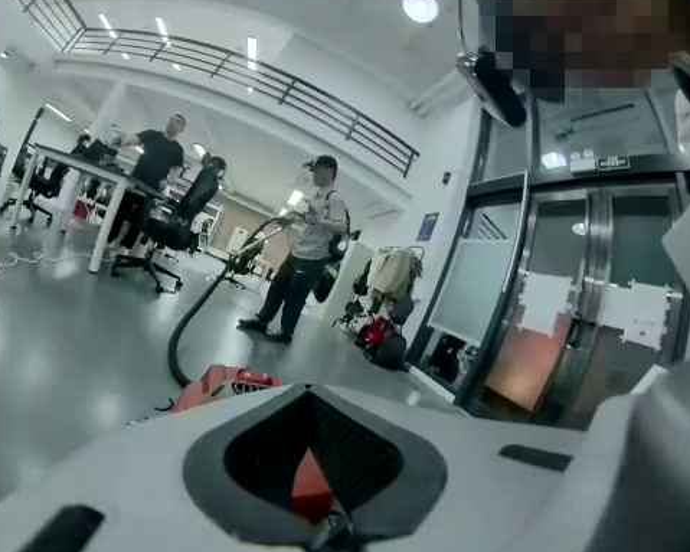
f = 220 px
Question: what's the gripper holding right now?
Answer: nothing that i can see

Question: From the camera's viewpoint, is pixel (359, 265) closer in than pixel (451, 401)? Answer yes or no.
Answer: No

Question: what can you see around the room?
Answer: there are two people, a desk, office chairs, a red machine, a long hose, a rack with coats and bags, glass doors and an upper railing.

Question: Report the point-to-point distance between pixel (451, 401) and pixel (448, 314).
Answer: 107 cm

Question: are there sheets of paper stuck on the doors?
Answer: yes, there are white sheets stuck on the doors.

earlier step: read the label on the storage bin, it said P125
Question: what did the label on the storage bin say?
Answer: P125

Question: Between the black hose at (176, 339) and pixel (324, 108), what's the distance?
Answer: 420 cm

